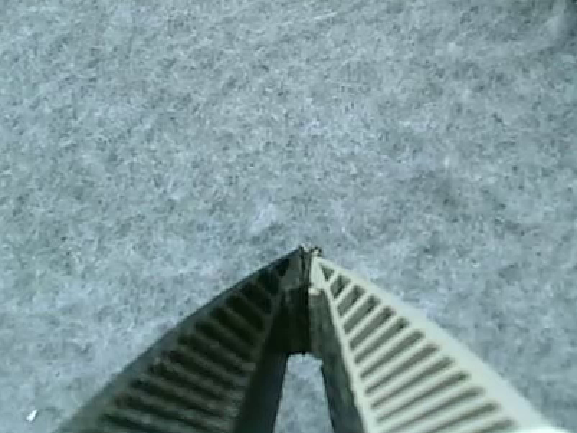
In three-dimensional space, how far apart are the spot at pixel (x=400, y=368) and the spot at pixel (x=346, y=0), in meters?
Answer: 0.095
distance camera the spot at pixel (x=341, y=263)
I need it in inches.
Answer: 5.9
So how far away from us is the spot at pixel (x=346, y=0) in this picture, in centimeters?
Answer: 15.4
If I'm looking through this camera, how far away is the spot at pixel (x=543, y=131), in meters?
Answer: 0.137
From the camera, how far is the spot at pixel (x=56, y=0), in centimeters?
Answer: 18.2
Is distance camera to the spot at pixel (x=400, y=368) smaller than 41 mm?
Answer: No.
